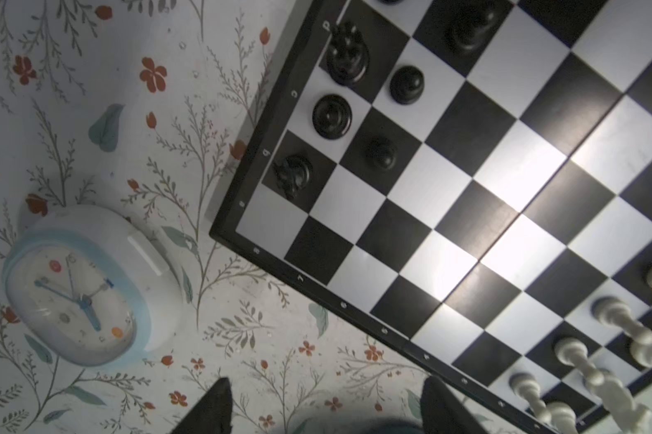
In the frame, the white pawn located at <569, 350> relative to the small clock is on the right.
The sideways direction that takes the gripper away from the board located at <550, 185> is left.
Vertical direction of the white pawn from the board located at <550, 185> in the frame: down
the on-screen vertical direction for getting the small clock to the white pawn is down
